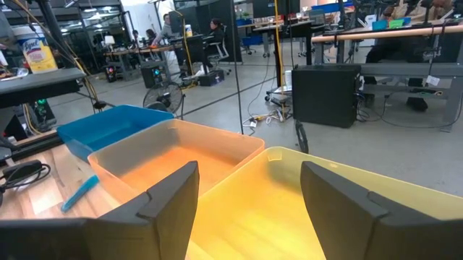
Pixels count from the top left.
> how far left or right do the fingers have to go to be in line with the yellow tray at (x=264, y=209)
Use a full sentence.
To be in line with the yellow tray at (x=264, y=209), the fingertips should slide 3.7 cm to the right.
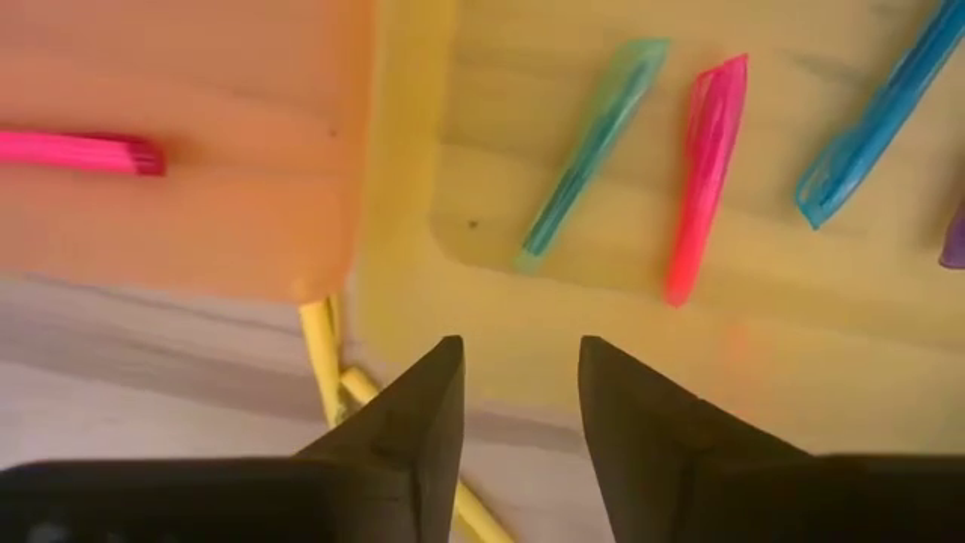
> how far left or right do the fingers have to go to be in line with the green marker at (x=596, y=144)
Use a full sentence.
To be in line with the green marker at (x=596, y=144), the fingertips should slide 3.1 cm to the right.
